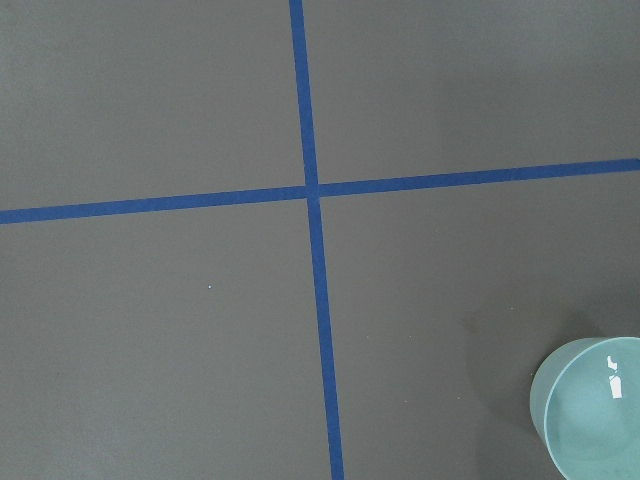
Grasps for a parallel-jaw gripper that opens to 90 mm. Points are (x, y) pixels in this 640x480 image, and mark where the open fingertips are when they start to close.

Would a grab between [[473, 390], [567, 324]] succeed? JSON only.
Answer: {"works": false, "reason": "finger_hits_object"}

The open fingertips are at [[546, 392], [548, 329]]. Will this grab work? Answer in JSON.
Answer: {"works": false, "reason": "slips"}

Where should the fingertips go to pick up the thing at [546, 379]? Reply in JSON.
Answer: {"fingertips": [[520, 354], [560, 387]]}

